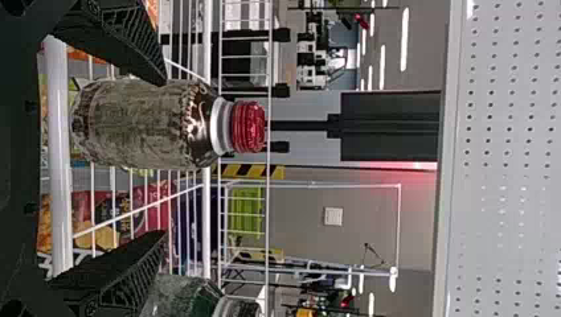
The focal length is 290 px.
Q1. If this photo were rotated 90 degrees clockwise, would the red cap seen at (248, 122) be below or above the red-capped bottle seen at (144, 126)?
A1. Below.

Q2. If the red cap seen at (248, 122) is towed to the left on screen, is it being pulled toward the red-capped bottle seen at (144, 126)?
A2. Yes.

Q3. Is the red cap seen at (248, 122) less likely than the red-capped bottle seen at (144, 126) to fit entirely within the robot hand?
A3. No.

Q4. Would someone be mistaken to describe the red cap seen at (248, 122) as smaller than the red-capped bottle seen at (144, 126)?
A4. No.

